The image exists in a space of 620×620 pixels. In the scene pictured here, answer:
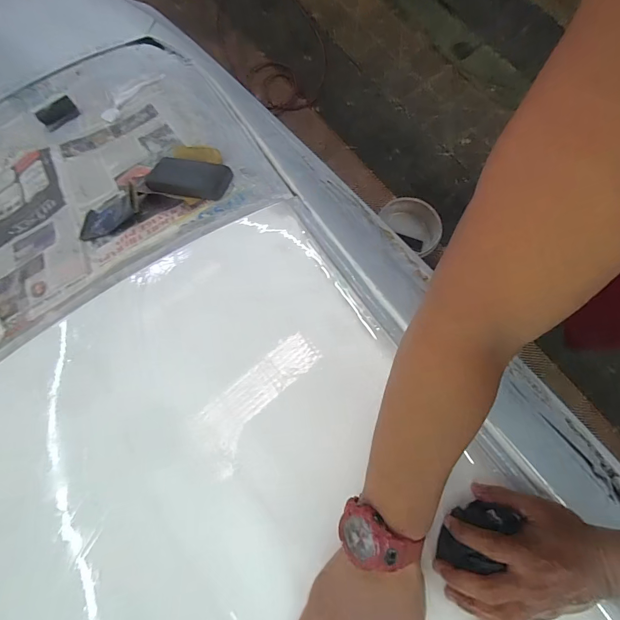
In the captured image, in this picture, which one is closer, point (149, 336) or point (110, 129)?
point (149, 336)

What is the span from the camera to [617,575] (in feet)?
1.08

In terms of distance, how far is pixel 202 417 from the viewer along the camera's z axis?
45.8 centimetres

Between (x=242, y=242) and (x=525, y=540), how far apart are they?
1.581ft

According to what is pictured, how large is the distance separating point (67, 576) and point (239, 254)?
16.67 inches

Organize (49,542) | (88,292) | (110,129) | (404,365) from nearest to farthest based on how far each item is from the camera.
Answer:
(404,365), (49,542), (88,292), (110,129)

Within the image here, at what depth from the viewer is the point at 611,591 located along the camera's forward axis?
335 millimetres

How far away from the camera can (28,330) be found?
1.688ft

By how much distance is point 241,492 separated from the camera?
1.381 ft

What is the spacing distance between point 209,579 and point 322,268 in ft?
1.26

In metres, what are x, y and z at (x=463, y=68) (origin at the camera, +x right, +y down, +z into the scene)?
(0.921, -1.452, 2.129)

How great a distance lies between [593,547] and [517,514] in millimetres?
66

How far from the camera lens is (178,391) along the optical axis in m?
0.47

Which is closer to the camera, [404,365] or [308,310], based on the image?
[404,365]

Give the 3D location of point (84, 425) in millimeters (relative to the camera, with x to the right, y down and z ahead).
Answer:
(-275, 141, 434)

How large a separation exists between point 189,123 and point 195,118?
19 millimetres

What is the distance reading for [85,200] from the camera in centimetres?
64.1

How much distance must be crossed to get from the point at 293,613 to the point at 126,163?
0.74 m

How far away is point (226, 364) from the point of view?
18.71 inches

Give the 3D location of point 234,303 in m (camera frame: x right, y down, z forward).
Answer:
(-0.102, -0.009, 0.480)

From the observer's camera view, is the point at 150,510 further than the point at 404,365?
Yes

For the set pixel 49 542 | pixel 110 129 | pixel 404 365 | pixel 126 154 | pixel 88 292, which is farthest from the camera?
pixel 110 129

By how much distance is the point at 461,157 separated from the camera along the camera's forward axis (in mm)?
2013
